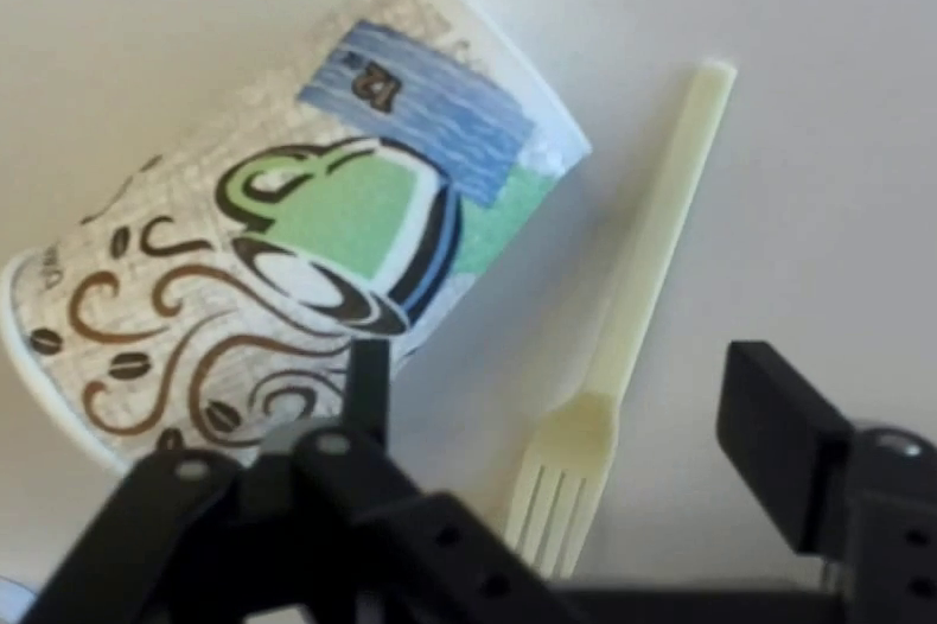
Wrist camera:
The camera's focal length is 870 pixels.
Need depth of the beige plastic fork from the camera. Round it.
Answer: around 26 cm
